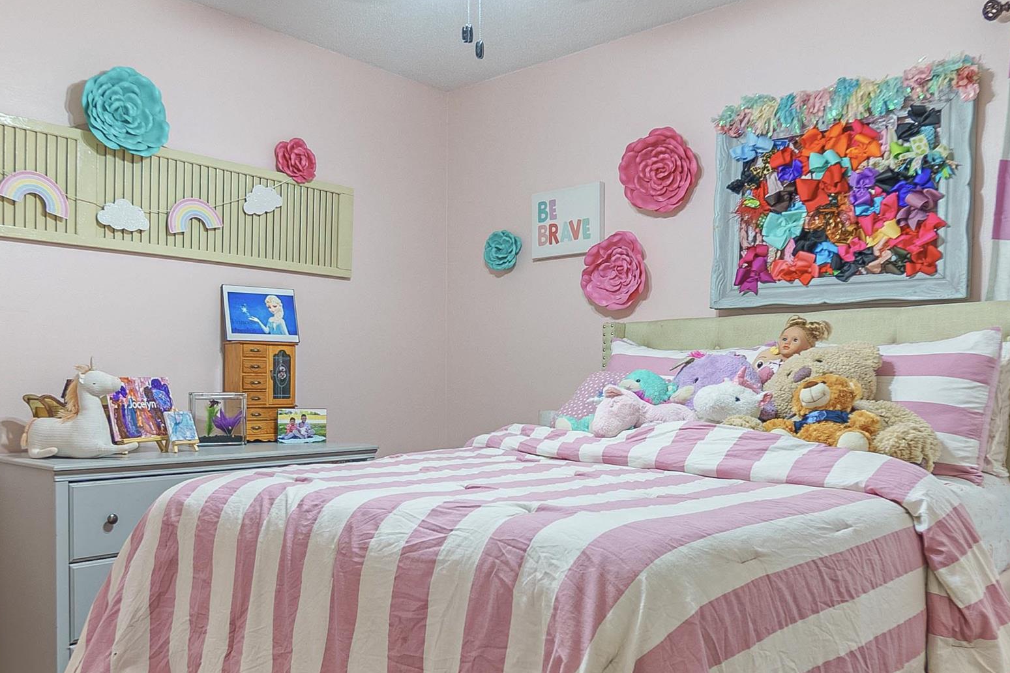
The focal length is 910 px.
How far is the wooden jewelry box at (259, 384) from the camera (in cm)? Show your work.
Edge pixels: (259, 341), (259, 441)
Physical size ~ 37.7 cm
Size in the image = 441 - 341 = 100 px
Distance from the camera = focal length * physical size / size in the image = 910 * 37.7 / 100 = 343.1 cm
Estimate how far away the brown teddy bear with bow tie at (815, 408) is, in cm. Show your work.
Edge pixels: (764, 422), (867, 449)
Physical size ~ 27.1 cm
Size in the image = sqrt((867 - 764)**2 + (449 - 422)**2) = 106 px
Distance from the camera = focal length * physical size / size in the image = 910 * 27.1 / 106 = 232.7 cm
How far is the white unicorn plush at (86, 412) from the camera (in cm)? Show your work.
Edge pixels: (24, 443), (135, 444)
Physical size ~ 33.8 cm
Size in the image = sqrt((135 - 24)**2 + (444 - 443)**2) = 111 px
Distance from the camera = focal length * physical size / size in the image = 910 * 33.8 / 111 = 277.1 cm
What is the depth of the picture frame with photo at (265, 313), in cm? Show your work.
Edge pixels: (223, 314), (296, 314)
Physical size ~ 28.2 cm
Size in the image = 296 - 223 = 73 px
Distance from the camera = focal length * physical size / size in the image = 910 * 28.2 / 73 = 351.5 cm
